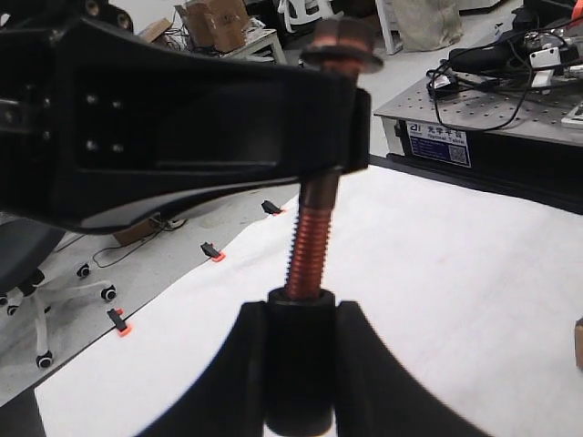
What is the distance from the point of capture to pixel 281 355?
0.103 m

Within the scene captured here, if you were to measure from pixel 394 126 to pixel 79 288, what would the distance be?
187.2 cm

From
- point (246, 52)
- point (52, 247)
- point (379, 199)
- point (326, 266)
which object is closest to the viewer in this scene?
point (326, 266)

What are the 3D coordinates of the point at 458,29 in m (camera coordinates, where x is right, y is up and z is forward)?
(1.099, 1.149, 3.052)

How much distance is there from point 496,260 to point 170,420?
1.629 feet

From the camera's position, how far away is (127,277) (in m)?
2.196

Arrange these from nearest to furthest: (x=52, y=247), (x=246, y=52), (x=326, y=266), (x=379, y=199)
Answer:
1. (x=326, y=266)
2. (x=379, y=199)
3. (x=52, y=247)
4. (x=246, y=52)

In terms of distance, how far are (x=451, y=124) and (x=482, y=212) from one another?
0.171 meters

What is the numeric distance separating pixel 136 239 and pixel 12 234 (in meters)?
0.632

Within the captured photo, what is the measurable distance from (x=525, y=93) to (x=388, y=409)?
2.205ft

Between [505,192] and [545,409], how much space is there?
32.0cm

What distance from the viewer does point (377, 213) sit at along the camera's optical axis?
64.9cm

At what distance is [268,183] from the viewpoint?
105mm

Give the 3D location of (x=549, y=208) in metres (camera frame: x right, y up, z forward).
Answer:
(0.302, -0.012, 0.538)

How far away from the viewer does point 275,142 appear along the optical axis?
9.9 cm

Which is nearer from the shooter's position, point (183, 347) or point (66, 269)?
point (183, 347)

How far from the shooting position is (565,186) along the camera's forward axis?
1.876 ft

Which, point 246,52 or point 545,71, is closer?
point 545,71

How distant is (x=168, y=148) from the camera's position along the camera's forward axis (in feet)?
0.367

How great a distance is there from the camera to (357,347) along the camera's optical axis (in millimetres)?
92

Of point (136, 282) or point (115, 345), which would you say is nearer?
point (115, 345)

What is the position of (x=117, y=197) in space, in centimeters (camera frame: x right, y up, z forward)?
(-4.6, 0.1, 11.6)

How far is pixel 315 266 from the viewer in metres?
0.107
